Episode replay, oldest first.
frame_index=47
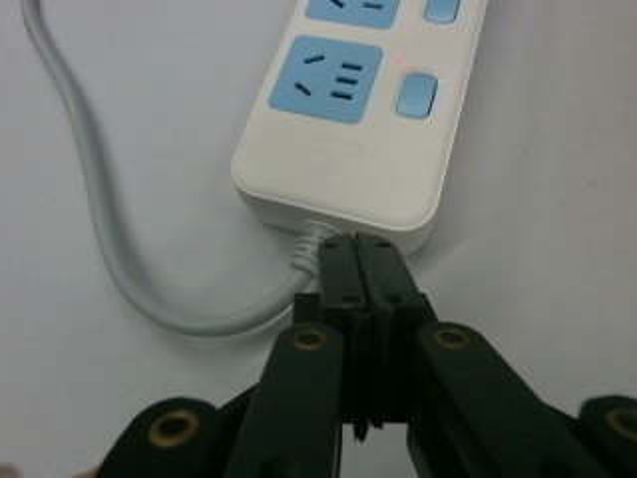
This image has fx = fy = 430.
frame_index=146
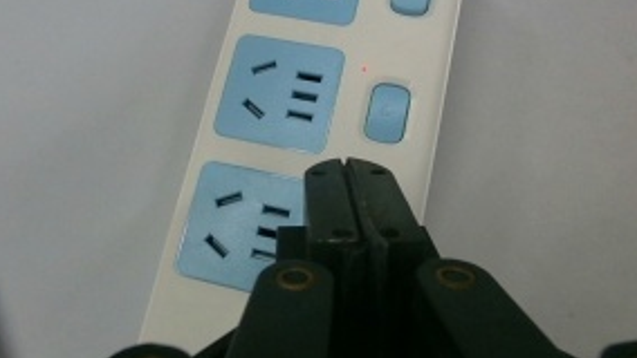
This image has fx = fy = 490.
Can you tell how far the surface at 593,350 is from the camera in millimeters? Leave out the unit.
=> 154
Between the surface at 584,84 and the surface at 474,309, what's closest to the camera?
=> surface at 474,309
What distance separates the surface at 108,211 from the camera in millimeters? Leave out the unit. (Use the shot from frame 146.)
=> 173
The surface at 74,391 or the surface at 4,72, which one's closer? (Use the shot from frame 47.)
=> surface at 74,391
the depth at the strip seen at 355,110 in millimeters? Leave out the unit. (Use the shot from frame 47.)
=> 149
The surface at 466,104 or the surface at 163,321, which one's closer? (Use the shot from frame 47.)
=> surface at 163,321
